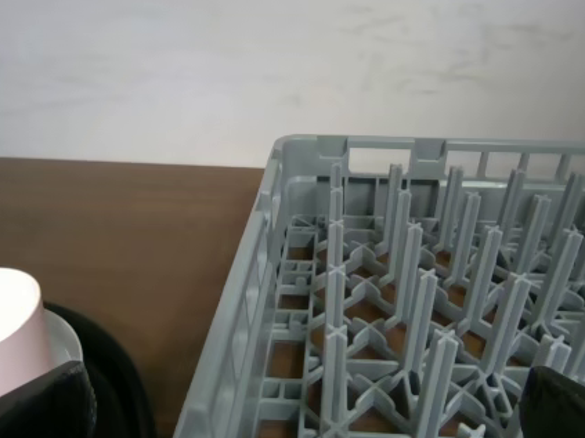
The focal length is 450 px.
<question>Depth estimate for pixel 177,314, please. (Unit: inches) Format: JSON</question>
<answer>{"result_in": 14.7}</answer>
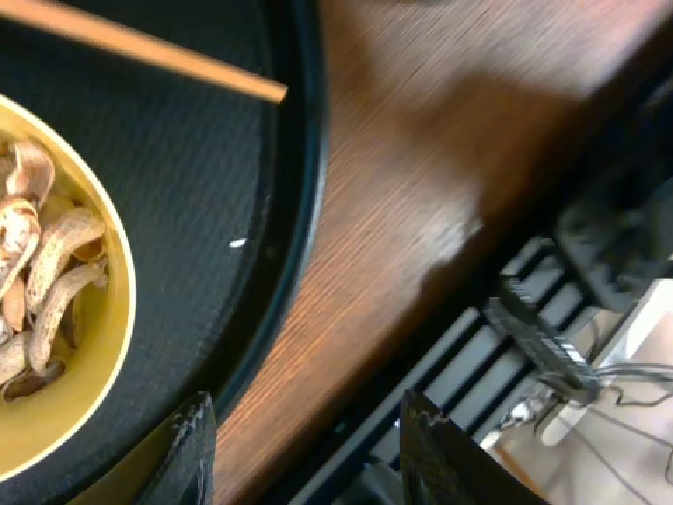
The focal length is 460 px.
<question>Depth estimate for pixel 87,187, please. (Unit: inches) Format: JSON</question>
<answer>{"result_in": 5.5}</answer>
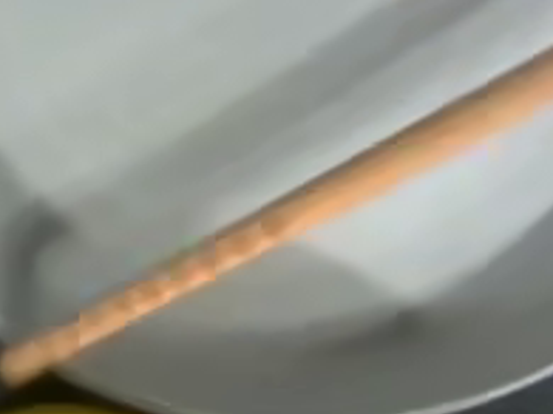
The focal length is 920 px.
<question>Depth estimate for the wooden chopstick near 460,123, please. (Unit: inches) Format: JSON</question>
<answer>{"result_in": 7.7}</answer>
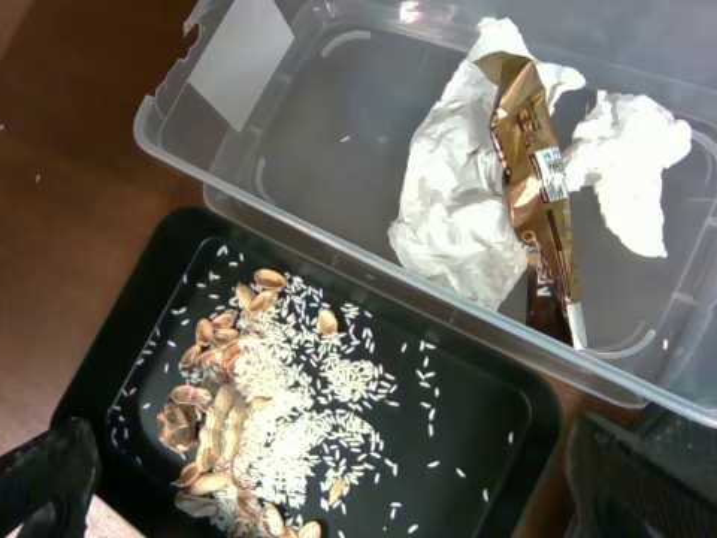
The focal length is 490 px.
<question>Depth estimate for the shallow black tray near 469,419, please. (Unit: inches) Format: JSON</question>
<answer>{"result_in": 11.3}</answer>
